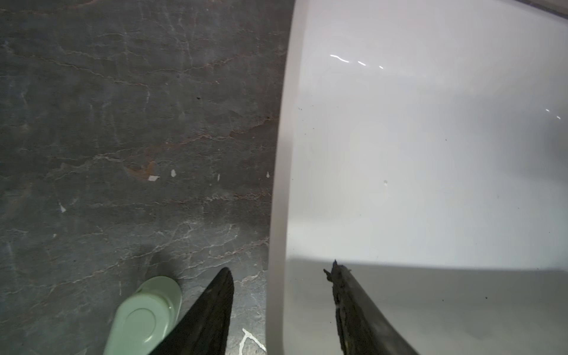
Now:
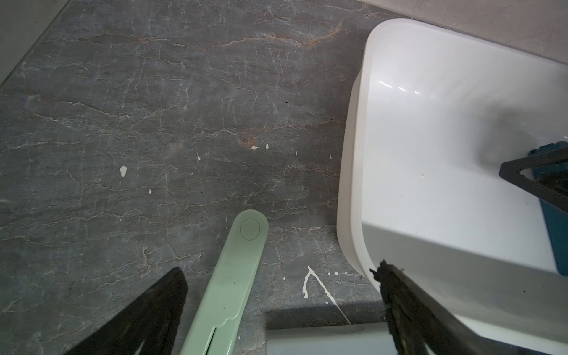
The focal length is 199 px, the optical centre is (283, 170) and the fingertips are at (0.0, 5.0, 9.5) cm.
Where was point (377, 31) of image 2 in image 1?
out of view
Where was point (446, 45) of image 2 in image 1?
out of view
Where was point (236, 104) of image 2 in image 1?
[116, 111]
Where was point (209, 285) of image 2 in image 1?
out of view
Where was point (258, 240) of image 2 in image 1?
[154, 336]
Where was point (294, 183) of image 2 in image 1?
[217, 221]
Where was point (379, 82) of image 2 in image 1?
[330, 56]
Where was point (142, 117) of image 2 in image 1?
out of view
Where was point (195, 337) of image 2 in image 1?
out of view
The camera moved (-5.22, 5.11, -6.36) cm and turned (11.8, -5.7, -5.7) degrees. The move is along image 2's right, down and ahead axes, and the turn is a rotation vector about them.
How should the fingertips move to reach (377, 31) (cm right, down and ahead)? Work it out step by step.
Same point in image 1: out of view, so can't triangulate
Depth by eye ≈ 18.8 cm
Right of the camera ≈ 8.9 cm
Down from the camera ≈ -12.3 cm
From the fingertips = (right, down, depth) - fingertips = (8.9, -12.3, 18.8) - (0.0, 5.0, 9.5) = (8.9, -17.3, 9.3) cm
Between the fingers? no
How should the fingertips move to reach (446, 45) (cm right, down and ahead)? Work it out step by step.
Same point in image 1: out of view, so can't triangulate
Depth by eye ≈ 20.5 cm
Right of the camera ≈ 16.9 cm
Down from the camera ≈ -12.1 cm
From the fingertips = (right, down, depth) - fingertips = (16.9, -12.1, 20.5) - (0.0, 5.0, 9.5) = (16.9, -17.1, 11.0) cm
Between the fingers? no
